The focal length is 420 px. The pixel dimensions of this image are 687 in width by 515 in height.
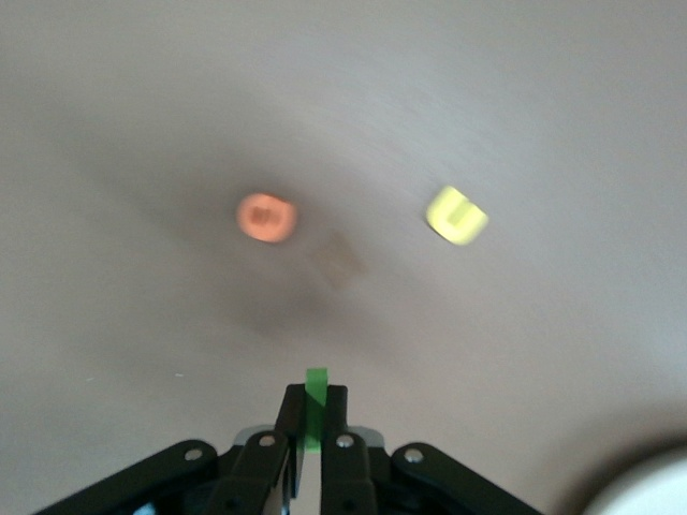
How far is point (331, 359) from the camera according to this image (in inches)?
10.02

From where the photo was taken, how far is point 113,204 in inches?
9.07

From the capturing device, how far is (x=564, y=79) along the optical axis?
0.22 meters

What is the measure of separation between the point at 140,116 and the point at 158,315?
11.3cm

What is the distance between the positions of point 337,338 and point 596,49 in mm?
211

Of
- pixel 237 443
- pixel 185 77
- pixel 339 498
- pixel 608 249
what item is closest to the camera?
pixel 339 498

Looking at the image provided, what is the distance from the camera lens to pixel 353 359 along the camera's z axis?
255 mm

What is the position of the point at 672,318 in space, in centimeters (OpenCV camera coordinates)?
(19.9, 3.6, 25.0)

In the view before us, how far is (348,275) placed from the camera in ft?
0.79

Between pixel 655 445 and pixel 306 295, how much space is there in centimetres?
24.9

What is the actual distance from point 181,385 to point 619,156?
0.949 ft

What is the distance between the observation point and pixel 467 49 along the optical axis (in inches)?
8.41

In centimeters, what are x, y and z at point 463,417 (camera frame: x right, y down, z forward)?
(7.5, 10.2, 26.5)

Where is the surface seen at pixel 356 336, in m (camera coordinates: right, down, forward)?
(0.006, 0.047, 0.251)

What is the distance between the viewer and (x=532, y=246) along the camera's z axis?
0.24 m

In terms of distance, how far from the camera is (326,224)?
0.23 m

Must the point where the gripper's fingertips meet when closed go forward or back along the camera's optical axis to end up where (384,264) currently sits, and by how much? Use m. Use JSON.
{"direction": "forward", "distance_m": 0.077}

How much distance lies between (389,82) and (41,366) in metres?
0.27

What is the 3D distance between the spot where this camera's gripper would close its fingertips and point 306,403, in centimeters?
1.7

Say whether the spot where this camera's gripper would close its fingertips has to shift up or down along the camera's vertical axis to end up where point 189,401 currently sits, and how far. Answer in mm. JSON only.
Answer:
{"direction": "down", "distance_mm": 30}

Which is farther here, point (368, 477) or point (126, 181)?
point (126, 181)

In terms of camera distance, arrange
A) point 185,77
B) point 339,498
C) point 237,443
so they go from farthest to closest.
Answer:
point 185,77 → point 237,443 → point 339,498

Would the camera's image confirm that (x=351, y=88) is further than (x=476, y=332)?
No

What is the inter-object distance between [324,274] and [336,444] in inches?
5.25

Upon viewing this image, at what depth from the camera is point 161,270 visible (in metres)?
0.24

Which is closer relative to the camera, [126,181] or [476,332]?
[126,181]

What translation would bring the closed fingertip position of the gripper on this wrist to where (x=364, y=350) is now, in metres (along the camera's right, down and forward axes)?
(0.022, -0.004, 0.089)
